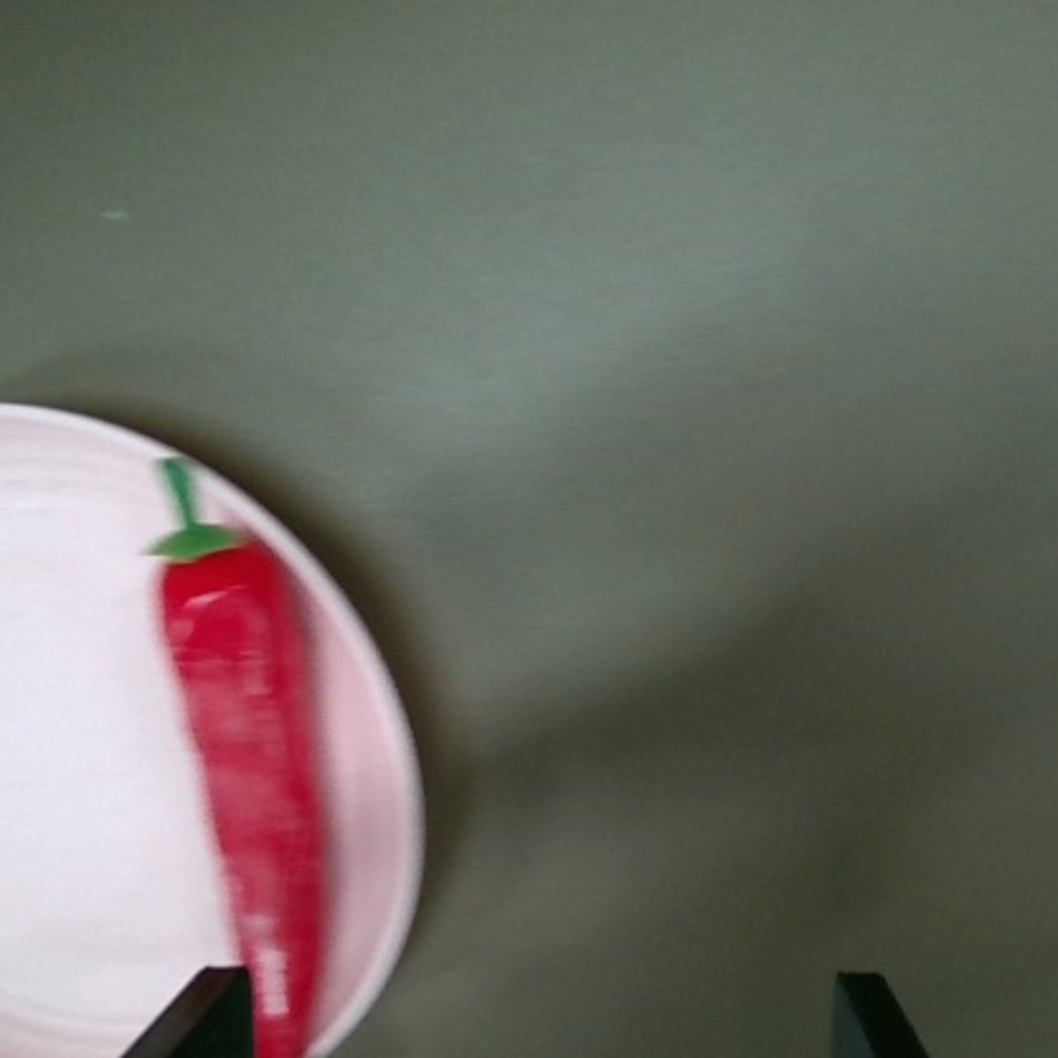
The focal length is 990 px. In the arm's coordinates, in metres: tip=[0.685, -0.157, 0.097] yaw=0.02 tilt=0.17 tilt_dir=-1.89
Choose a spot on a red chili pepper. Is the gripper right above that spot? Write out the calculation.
Red chili pepper: pixel (232, 627)
Going straight down, the gripper lands at: (592, 756)
Error right in the image ~ -0.081 m
Error up in the image ~ 0.044 m
Image right, in the arm's axes = (cos(yaw), sin(yaw)) = (cos(0.02), sin(0.02)) = (1.000, 0.020)
Image up, in the arm's axes = (-sin(yaw), cos(yaw)) = (-0.020, 1.000)
Move = error right * image right + error up * image up = -0.081 * (1.000, 0.020) + 0.044 * (-0.020, 1.000) = (-0.082, 0.042) m
Target = tip + move = (0.685, -0.157) + (-0.082, 0.042) = (0.603, -0.115) m
Distance to move = sqrt((-0.082)**2 + 0.042**2) = 0.092 m
Lined up (within 0.02 m)? 0.092 >= 0.02, so no
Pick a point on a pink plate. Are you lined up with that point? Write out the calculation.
Pink plate: pixel (6, 894)
Going straight down, the gripper lands at: (592, 756)
Error right in the image ~ -0.168 m
Error up in the image ~ -0.041 m
Image right, in the arm's axes = (cos(yaw), sin(yaw)) = (cos(0.02), sin(0.02)) = (1.000, 0.020)
Image up, in the arm's axes = (-sin(yaw), cos(yaw)) = (-0.020, 1.000)
Move = error right * image right + error up * image up = -0.168 * (1.000, 0.020) + (-0.041) * (-0.020, 1.000) = (-0.167, -0.044) m
Target = tip + move = (0.685, -0.157) + (-0.167, -0.044) = (0.518, -0.201) m
Distance to move = sqrt((-0.167)**2 + (-0.044)**2) = 0.173 m
Lined up (within 0.02 m)? 0.173 >= 0.02, so no
